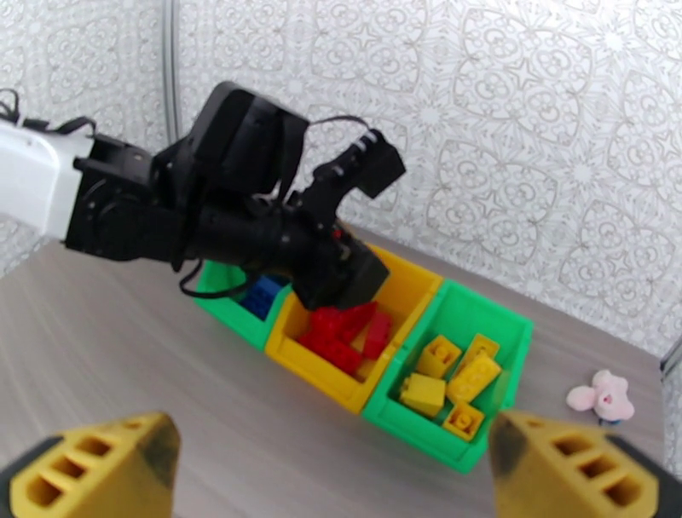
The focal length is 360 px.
which way to nudge the arm for the small yellow lego at pixel (442,353), left or right
Right.
What lateral correction lines the TCP up with the yellow brick at pixel (482,371)? [mm]
156 millimeters right.
Is the red lego at pixel (378,338) sitting left or right of the fingertips?
Right.
